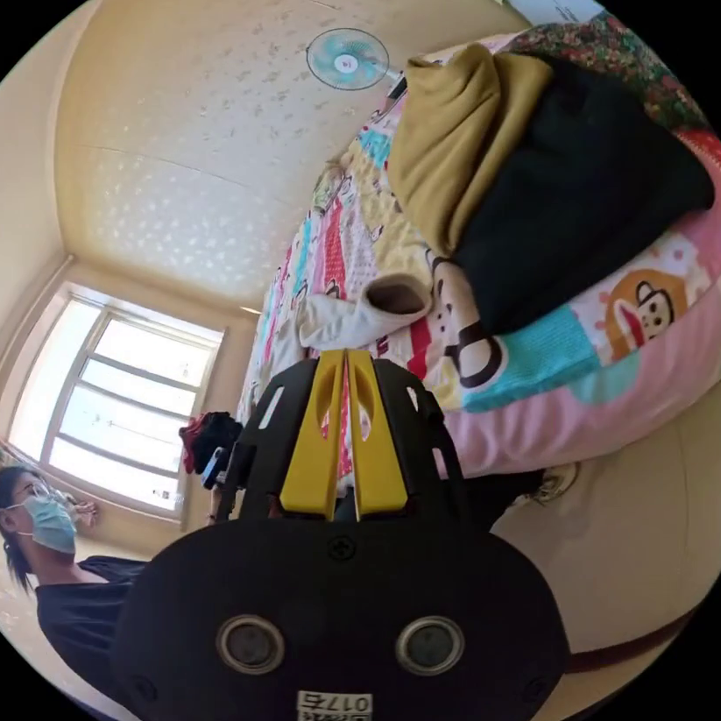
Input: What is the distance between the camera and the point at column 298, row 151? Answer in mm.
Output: Roughly 1155 mm from the viewpoint.
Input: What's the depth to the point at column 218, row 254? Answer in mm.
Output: The depth is 1734 mm.
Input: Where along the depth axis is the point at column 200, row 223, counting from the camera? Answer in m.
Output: Roughly 1.465 m.
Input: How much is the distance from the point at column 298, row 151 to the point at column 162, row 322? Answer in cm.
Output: 199.5 cm or so.
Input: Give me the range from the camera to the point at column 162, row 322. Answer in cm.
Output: About 192.4 cm from the camera.
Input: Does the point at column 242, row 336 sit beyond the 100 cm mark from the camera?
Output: Yes
